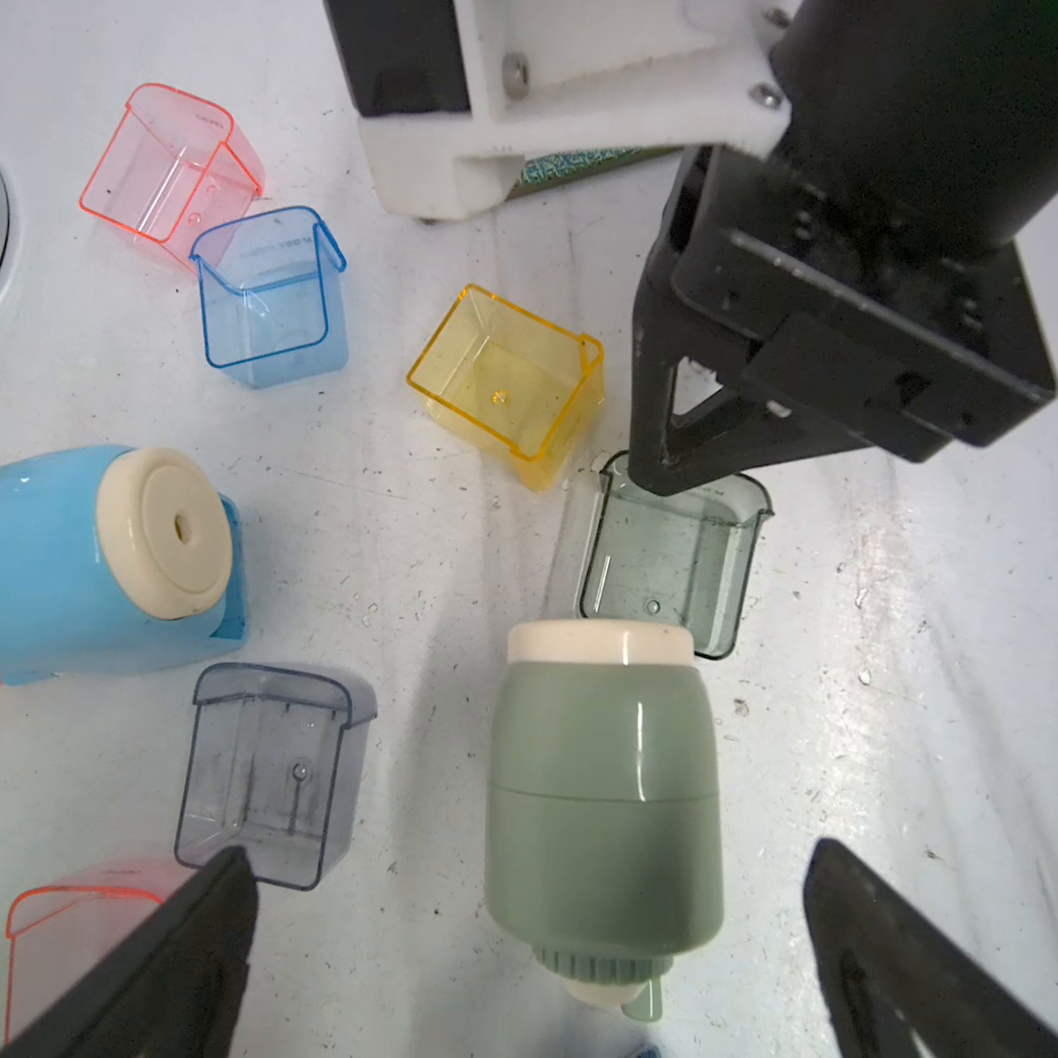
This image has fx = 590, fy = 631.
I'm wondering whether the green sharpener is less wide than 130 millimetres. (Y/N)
Y
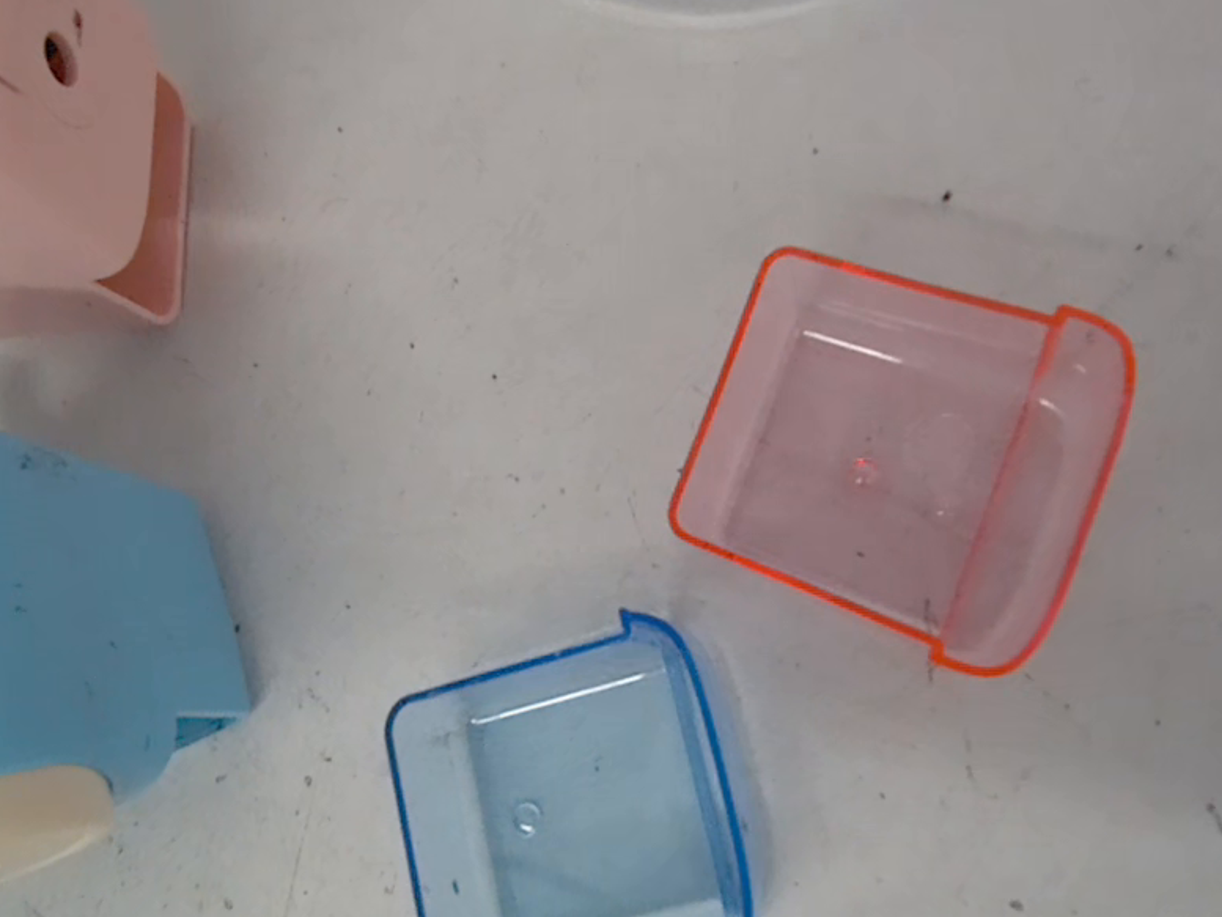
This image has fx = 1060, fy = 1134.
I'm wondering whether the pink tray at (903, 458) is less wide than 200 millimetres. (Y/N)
Y
